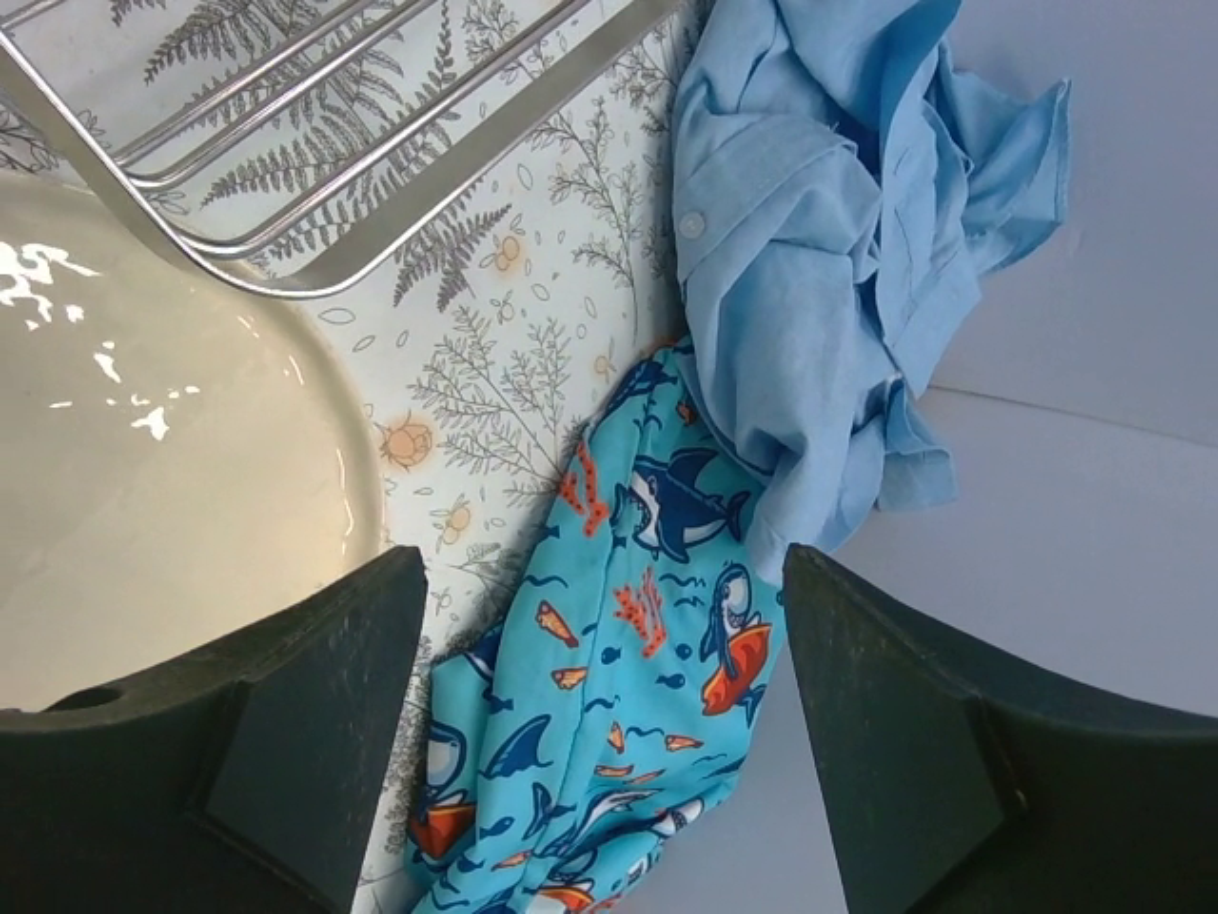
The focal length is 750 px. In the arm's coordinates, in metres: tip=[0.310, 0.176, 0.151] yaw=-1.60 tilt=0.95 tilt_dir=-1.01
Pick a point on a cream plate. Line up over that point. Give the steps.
Cream plate: pixel (193, 484)
Going straight down, the gripper lands at: (283, 418)
Gap right in the image ≈ -0.030 m
Gap up in the image ≈ -0.012 m
Image right, in the arm's axes = (cos(yaw), sin(yaw)) = (cos(-1.60), sin(-1.60)) = (-0.029, -1.000)
Image up, in the arm's axes = (-sin(yaw), cos(yaw)) = (1.000, -0.029)
Move = gap right × image right + gap up × image up = -0.030 × (-0.029, -1.000) + (-0.012) × (1.000, -0.029) = (-0.011, 0.030) m
New position = tip + move = (0.310, 0.176) + (-0.011, 0.030) = (0.299, 0.206) m
Distance to move = √((-0.011)² + 0.030²) = 0.032 m
Lined up to begin with (within 0.02 m)? 0.032 ≥ 0.02, so no
